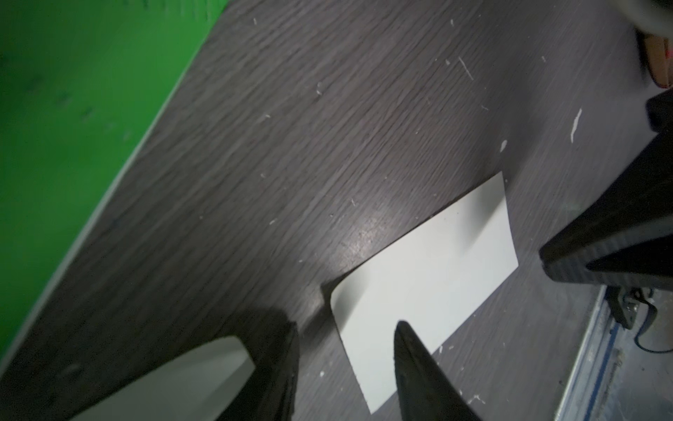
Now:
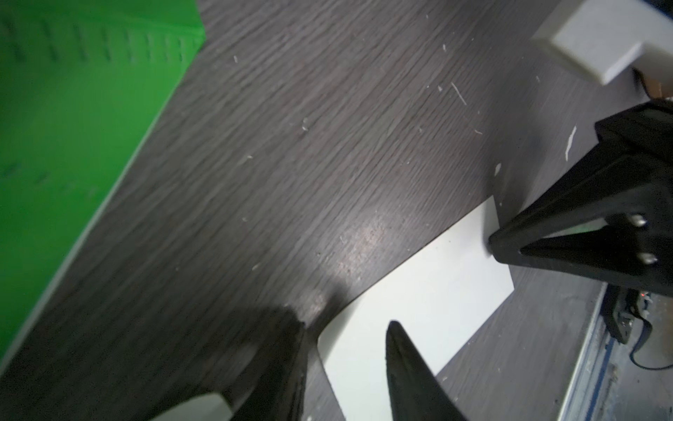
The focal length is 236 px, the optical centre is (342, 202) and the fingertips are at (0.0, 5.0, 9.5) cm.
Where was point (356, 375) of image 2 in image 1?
[366, 336]
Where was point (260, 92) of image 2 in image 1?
[277, 54]
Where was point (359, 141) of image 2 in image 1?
[370, 108]
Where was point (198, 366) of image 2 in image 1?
[220, 310]
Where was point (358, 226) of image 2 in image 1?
[368, 191]
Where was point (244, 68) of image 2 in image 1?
[263, 31]
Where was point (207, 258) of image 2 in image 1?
[228, 210]
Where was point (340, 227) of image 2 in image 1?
[352, 191]
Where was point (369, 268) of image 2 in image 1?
[379, 232]
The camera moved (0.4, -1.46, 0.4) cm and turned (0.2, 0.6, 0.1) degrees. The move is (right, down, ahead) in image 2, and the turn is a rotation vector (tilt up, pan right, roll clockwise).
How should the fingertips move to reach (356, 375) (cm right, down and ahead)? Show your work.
In image 1: (366, 336)
Lens distortion: small
With the camera's turn undone = (366, 336) rotated by (-0.2, -0.6, -0.1) degrees = (364, 337)
Parallax in y = 337 − 375 = -38 px
Pixels from centre = 337 − 202 = 135 px
Depth = (focal length × move down − pixels from centre × move ahead) / parallax = (236 × (-1.46) − 135 × 0.4) / (-38) = (-344.56 − 54) / (-38) = -398.56 / (-38) = 10.5 cm
Right of the camera ≈ 0.6 cm
Down from the camera ≈ 7.2 cm
From the fingertips = (right, down, depth) − fingertips = (0.6, 7.2, 10.5) − (0.0, 5.0, 9.5) = (0.6, 2.2, 1.0) cm
Would the fingertips close on that exact spot? no
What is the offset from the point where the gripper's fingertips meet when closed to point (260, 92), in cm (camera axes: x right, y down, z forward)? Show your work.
In image 1: (277, 54)
Lens distortion: small
With the camera's turn undone = (277, 54) rotated by (-0.2, -0.6, -0.1) degrees = (274, 55)
Parallax in y = 55 − 92 = -37 px
Pixels from centre = 55 − 202 = -147 px
Depth = (focal length × move down − pixels from centre × move ahead) / parallax = (236 × (-1.46) − (-147) × 0.4) / (-37) = (-344.56 − (-58.8)) / (-37) = -285.76 / (-37) = 7.7 cm
Right of the camera ≈ -2.7 cm
Down from the camera ≈ -3.4 cm
From the fingertips = (right, down, depth) − fingertips = (-2.7, -3.4, 7.7) − (0.0, 5.0, 9.5) = (-2.7, -8.4, -1.8) cm
Would the fingertips close on that exact spot? no
